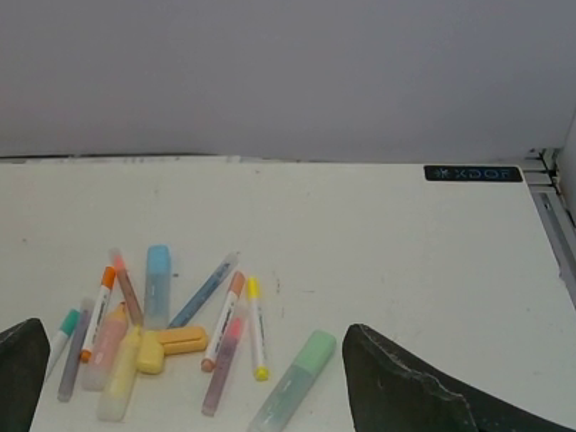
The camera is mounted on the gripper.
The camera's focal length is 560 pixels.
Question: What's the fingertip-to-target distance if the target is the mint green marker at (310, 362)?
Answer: 0.351 m.

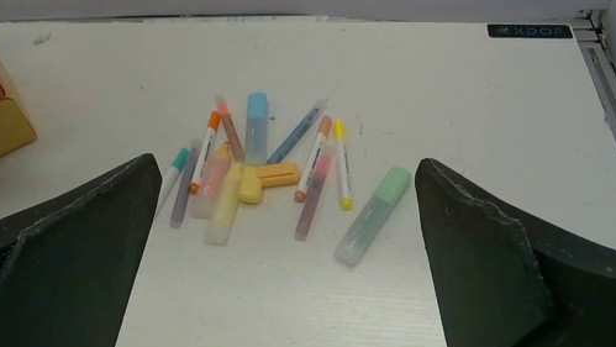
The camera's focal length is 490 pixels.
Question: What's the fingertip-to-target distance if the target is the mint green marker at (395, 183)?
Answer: 0.362 m.

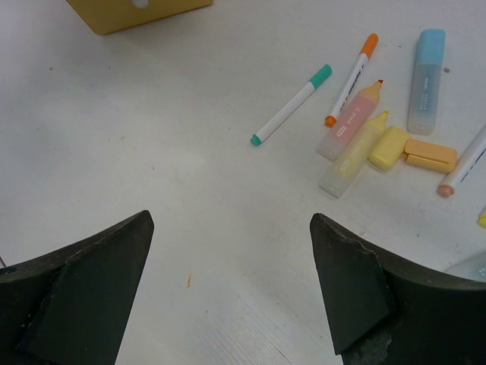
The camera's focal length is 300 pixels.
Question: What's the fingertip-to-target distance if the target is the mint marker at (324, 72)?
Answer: 0.252 m.

